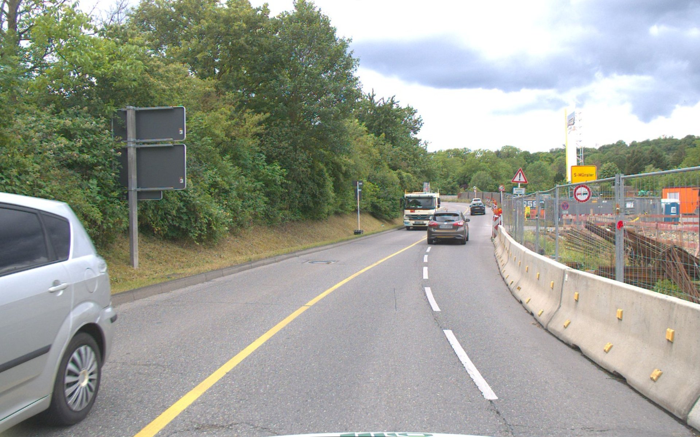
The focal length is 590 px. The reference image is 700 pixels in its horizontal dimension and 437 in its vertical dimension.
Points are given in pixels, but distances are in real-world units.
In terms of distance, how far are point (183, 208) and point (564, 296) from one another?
11.6 m

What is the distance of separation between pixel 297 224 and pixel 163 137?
14.8 metres

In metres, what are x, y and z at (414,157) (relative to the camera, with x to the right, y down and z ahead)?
(6.35, -5.87, 63.25)

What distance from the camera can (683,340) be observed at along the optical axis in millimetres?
4956

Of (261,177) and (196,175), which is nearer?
(196,175)

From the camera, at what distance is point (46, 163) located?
11.3m

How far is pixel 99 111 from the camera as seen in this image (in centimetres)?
1378

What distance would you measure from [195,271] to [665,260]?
9676mm

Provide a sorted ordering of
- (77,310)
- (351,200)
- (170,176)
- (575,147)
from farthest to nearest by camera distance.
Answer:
(575,147)
(351,200)
(170,176)
(77,310)

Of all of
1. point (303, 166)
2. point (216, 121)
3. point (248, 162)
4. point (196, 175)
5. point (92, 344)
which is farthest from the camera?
point (303, 166)

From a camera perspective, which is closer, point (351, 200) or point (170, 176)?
point (170, 176)

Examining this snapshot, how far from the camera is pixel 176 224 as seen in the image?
17.3 meters

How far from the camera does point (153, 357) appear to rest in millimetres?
6163

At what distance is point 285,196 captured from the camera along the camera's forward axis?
25767 mm

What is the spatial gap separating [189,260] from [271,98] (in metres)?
13.2

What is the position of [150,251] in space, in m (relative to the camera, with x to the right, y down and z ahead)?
(-5.20, 0.89, 14.87)

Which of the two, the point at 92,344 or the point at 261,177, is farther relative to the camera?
the point at 261,177

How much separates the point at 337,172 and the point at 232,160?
11373 millimetres

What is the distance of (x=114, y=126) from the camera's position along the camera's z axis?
13826mm

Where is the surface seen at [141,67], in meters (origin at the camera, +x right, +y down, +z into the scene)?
(-5.08, -3.33, 13.96)

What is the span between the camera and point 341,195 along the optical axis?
35.4m

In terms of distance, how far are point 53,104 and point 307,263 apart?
7702 millimetres

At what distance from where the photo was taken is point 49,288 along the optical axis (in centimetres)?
372
